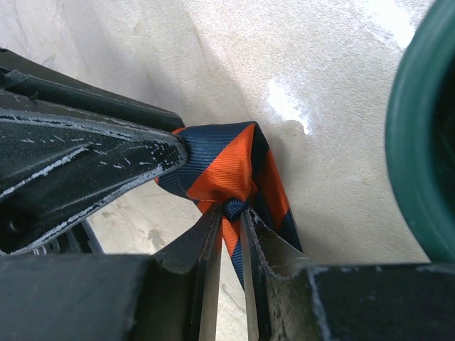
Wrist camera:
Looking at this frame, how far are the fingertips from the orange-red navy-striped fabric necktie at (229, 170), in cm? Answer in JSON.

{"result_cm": 2.8}

